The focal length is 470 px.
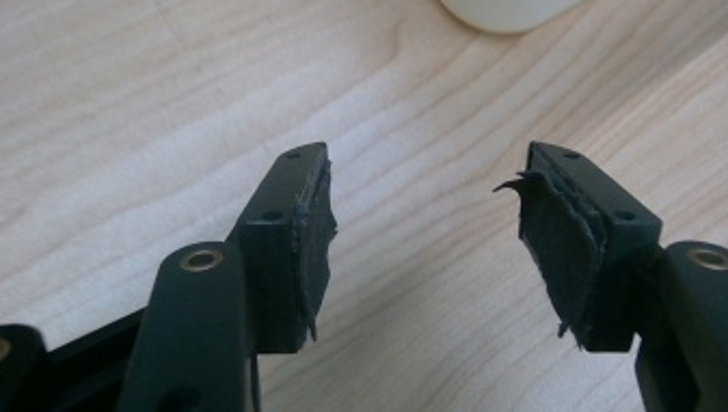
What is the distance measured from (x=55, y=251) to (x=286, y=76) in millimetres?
87

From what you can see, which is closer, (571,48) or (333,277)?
(333,277)

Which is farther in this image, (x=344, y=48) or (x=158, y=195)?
(x=344, y=48)

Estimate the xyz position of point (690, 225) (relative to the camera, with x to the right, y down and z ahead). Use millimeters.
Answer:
(106, 6, 145)

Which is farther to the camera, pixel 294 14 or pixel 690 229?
pixel 294 14

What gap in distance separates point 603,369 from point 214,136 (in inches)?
5.38

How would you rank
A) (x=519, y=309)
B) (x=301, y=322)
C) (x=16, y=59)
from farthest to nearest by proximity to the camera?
(x=16, y=59)
(x=519, y=309)
(x=301, y=322)

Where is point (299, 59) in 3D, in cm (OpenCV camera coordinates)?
(-2.2, -5.2, 16.5)

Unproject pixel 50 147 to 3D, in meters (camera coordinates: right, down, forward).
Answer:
(-0.097, -0.018, 0.151)

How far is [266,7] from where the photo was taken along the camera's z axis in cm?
17.2

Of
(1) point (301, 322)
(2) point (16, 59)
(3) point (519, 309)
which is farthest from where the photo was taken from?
(2) point (16, 59)

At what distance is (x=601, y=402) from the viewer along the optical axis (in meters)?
0.13

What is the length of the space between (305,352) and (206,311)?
70mm

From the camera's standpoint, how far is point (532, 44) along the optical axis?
16.9cm

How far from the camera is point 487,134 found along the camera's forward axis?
0.15 meters

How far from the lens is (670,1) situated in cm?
17.8

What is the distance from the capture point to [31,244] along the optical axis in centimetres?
14.1

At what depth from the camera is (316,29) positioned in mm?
169

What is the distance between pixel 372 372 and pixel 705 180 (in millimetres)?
127

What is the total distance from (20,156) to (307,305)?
4.80 inches

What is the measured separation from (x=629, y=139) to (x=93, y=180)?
0.574ft

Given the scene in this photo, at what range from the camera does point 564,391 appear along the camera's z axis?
12.8 cm

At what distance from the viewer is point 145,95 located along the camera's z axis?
0.16 meters
